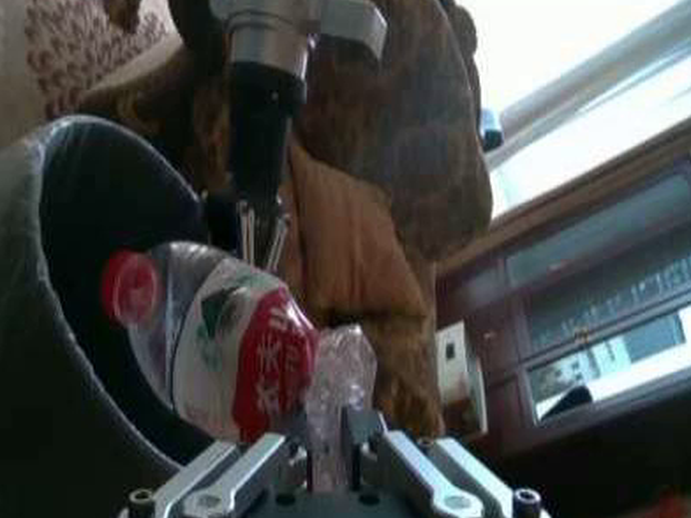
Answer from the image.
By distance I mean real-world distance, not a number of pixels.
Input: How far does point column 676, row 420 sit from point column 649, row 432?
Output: Around 0.07 m
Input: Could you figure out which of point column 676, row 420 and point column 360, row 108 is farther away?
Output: Point column 676, row 420
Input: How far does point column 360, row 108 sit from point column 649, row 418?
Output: Around 0.99 m
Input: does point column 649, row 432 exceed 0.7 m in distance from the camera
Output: Yes
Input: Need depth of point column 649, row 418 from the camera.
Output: Around 1.60 m
